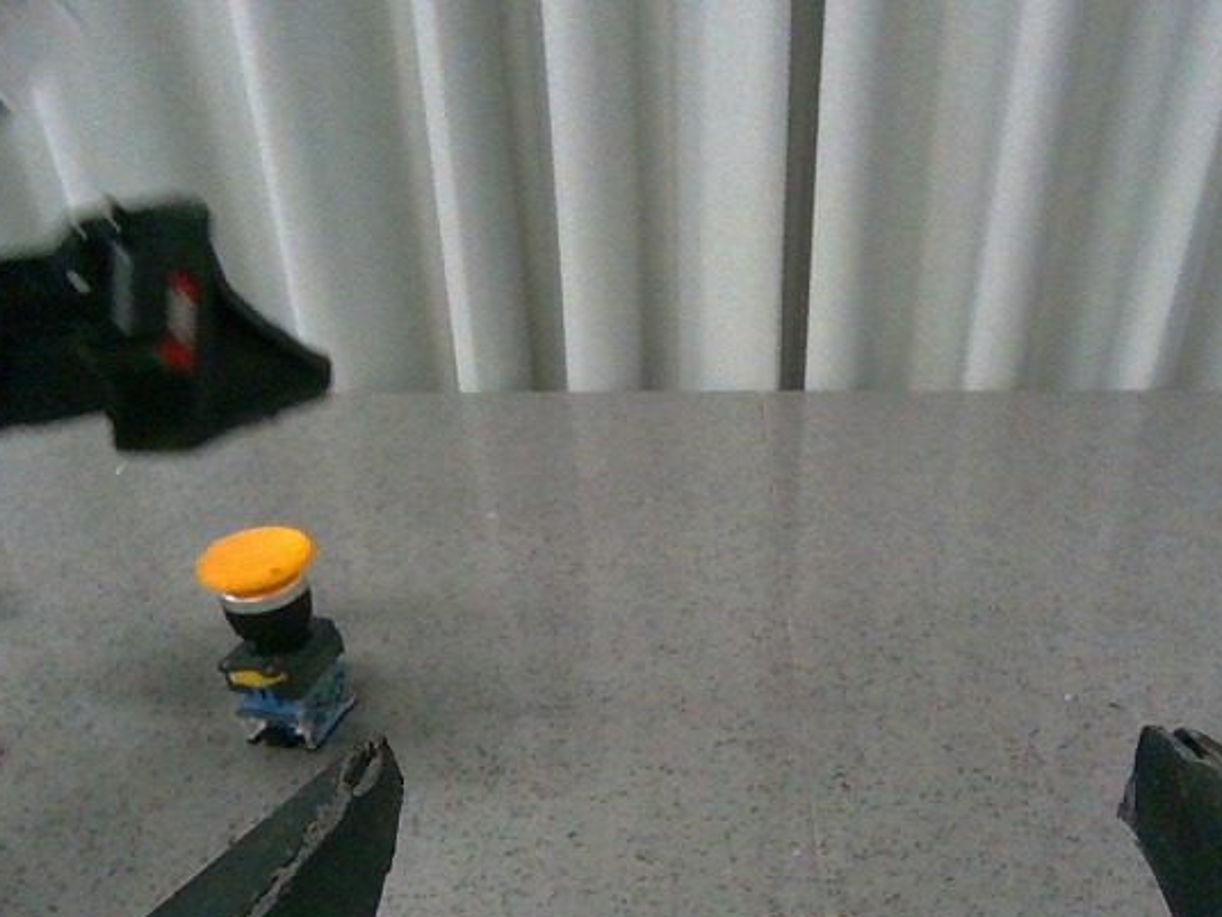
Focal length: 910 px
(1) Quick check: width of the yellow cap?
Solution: Roughly 3.8 centimetres
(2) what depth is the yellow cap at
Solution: Roughly 31.0 centimetres
